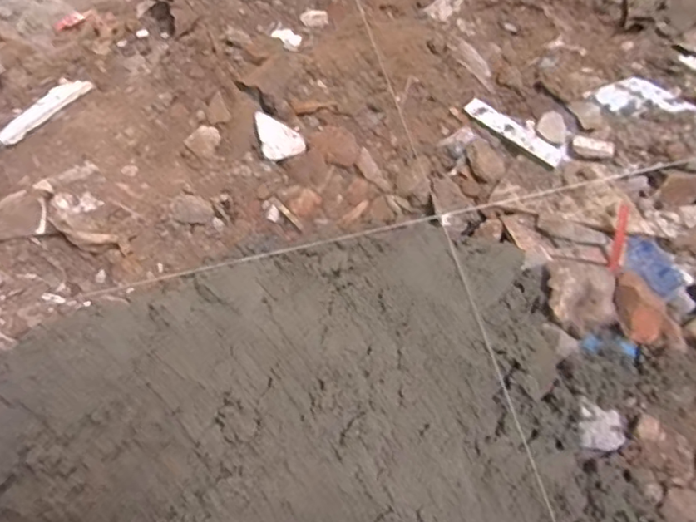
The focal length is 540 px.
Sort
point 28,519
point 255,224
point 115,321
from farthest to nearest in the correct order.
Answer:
1. point 255,224
2. point 115,321
3. point 28,519

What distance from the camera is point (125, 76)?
0.696m

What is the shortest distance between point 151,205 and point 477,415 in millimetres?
408

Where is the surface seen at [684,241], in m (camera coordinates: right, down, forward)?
(0.377, -0.022, 0.610)

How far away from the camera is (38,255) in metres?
0.593

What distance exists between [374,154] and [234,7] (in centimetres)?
31.4

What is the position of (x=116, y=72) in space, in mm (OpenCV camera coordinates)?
(-297, -242, 700)

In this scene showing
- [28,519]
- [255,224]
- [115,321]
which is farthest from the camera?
[255,224]

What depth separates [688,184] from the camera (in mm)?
629

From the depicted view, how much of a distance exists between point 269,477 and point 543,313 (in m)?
0.318

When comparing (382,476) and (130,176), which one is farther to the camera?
(130,176)

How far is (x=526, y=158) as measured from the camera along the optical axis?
63.8 centimetres

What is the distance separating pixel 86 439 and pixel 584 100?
0.653 metres

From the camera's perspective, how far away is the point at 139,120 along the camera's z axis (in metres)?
0.663

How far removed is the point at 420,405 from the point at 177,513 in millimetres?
231

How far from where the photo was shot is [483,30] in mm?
734

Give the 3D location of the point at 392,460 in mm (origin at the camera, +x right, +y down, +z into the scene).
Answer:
(39, 173, 474)

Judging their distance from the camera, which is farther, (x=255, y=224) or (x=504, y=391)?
(x=255, y=224)

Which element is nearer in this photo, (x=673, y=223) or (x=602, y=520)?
(x=602, y=520)

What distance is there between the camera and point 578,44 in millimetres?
731

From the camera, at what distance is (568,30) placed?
2.432ft

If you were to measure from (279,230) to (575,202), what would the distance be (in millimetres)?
331

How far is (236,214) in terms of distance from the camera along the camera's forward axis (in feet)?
1.990
